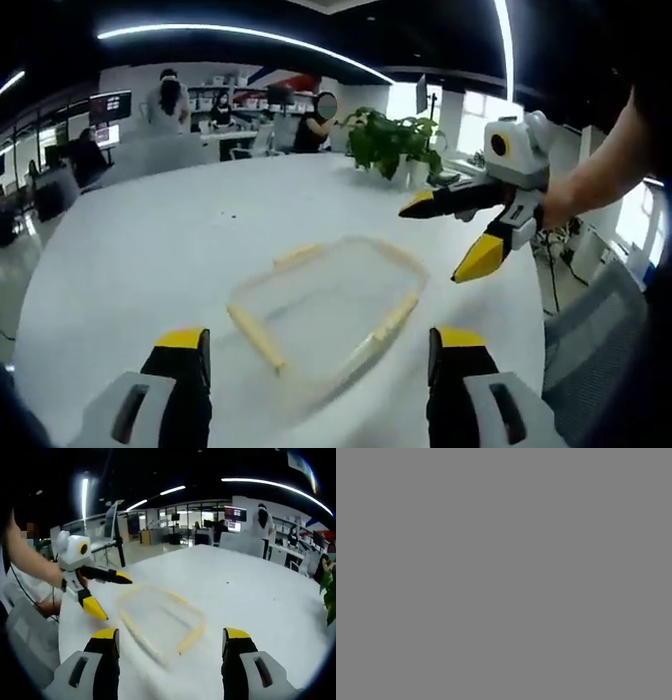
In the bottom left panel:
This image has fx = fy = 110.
Operator: I want to know how far the container at column 160, row 618 is from the spot at column 94, row 568.
Robot: 20.8 centimetres.
Operator: Please report the distance between the lens and the container at column 160, row 618.
Robot: 26.6 centimetres.
Operator: Given the spot at column 178, row 608 and the spot at column 108, row 578, return the one closer to the camera.
Robot: The spot at column 108, row 578.
Operator: whether the spot at column 144, row 593 is farther from the viewer than the spot at column 233, row 617
(Y/N)
Robot: Y.
Operator: What's nearer the camera in this picture, the spot at column 132, row 522 or the spot at column 165, row 569?
Robot: The spot at column 165, row 569.
Operator: Tell me the distance from the camera to the spot at column 94, row 568.
Robot: 22.7 centimetres.
